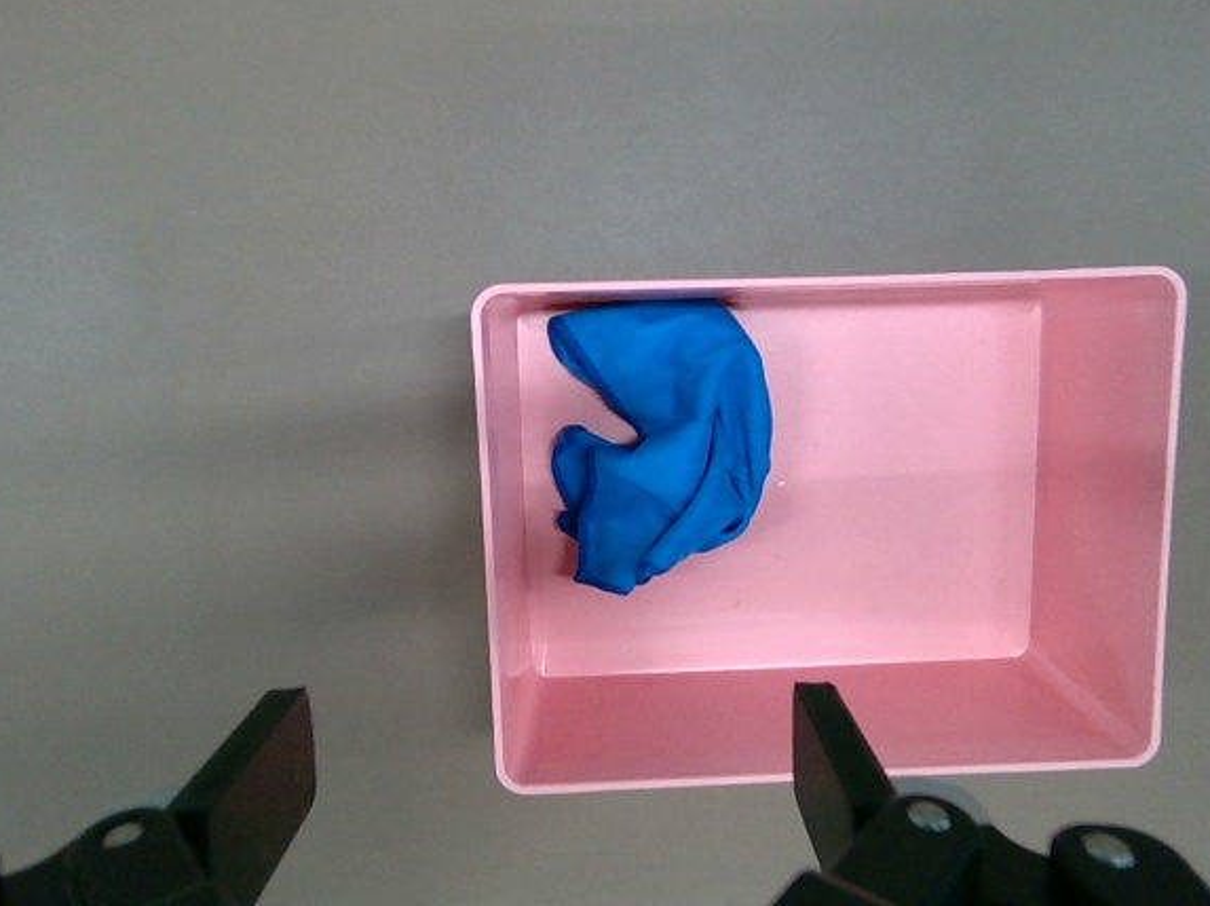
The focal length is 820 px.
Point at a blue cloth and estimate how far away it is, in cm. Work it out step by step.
Location: (674, 366)
Edges: (553, 448), (769, 444)
Size in pixels = sqrt((769 - 553)**2 + (448 - 444)**2) = 216 px
Real size ~ 11.9 cm
Depth = focal length * real size / size in pixels = 820 * 11.9 / 216 = 45.2 cm
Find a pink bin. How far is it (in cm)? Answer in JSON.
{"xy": [951, 556], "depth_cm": 48.0}
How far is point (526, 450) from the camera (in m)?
0.47
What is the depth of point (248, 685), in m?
0.48
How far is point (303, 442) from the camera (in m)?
0.47
